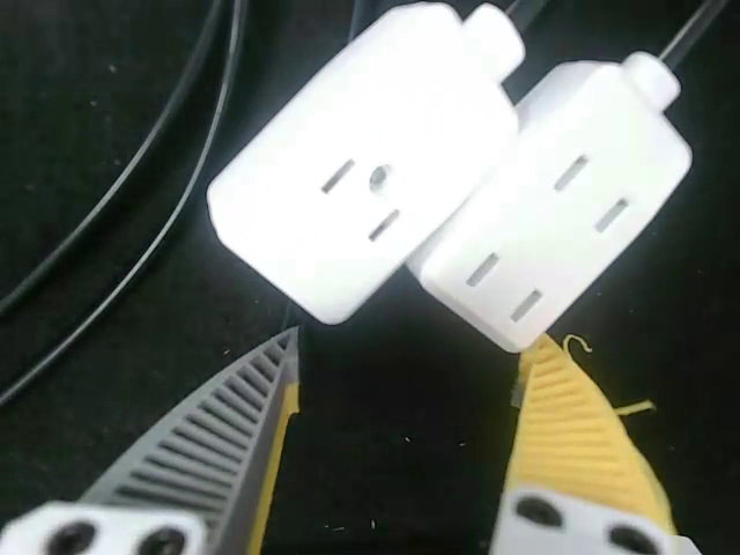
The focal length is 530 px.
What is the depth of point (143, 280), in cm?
11.4
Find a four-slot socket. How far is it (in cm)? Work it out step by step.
Position in the image: (554, 207)
Edges: (465, 319), (661, 61)
Span in the image = √((661 − 465)² + (319 − 61)²) = 324 px
True span ≈ 5.7 cm
Distance = focal length × true span ÷ span in the image = 530 × 5.7 ÷ 324 = 9.3 cm
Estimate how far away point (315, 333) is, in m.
0.122
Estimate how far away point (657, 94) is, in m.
0.093
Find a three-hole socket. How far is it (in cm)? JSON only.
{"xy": [364, 207], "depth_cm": 8.8}
